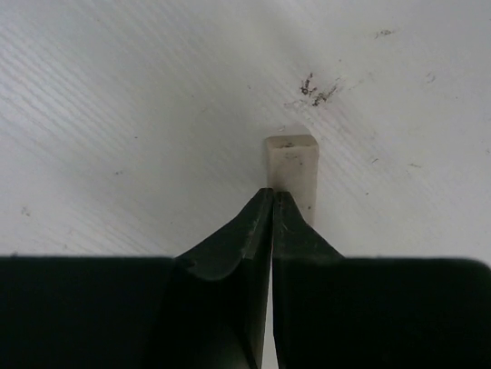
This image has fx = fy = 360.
Query: lateral delta fingertips to the small beige eraser near column 291, row 154
Result: right 7 mm
